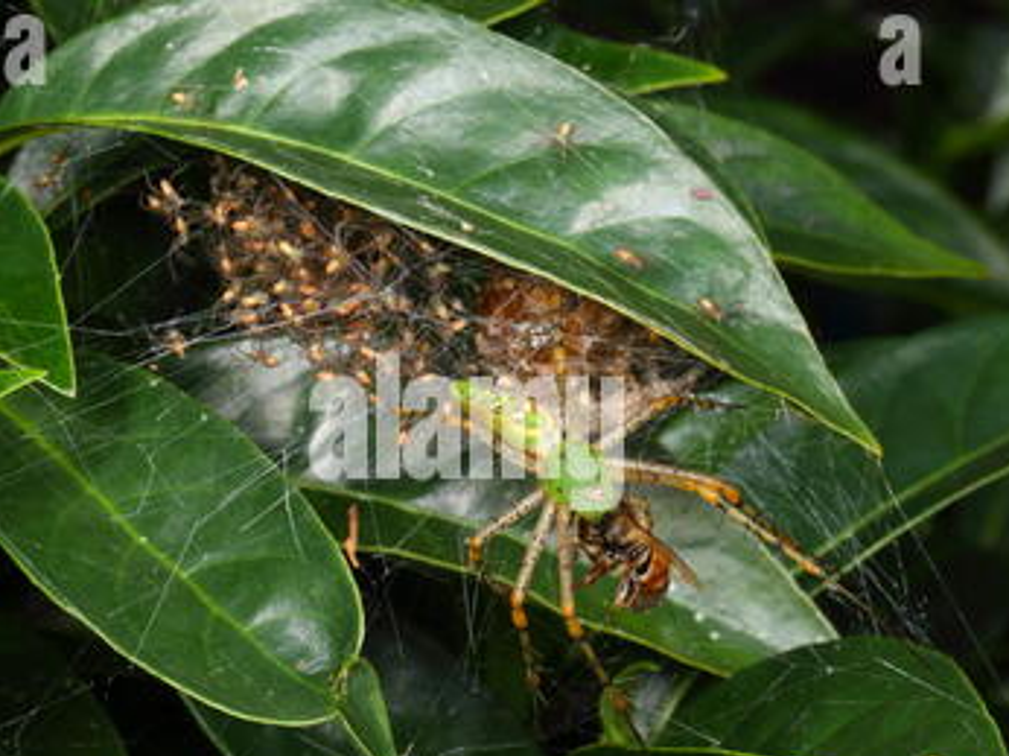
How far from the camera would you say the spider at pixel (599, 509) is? Approx. 0.23 m.
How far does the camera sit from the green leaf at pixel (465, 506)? Approx. 0.23 m.
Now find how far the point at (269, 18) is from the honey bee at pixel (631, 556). Approx. 0.06 m.
